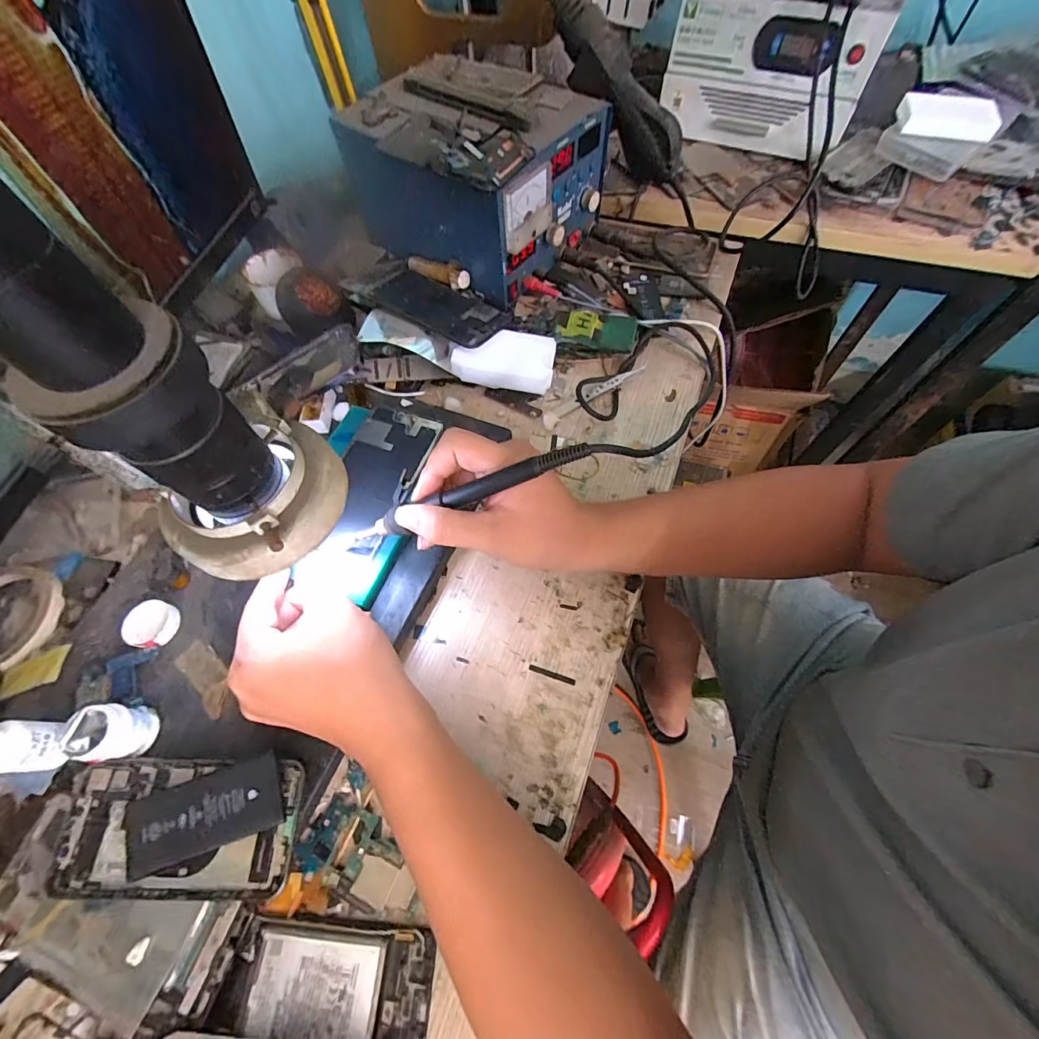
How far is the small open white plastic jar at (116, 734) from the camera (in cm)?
29.8
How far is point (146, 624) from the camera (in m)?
0.337
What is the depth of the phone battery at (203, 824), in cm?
28.4
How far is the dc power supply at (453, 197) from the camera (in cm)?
48.8
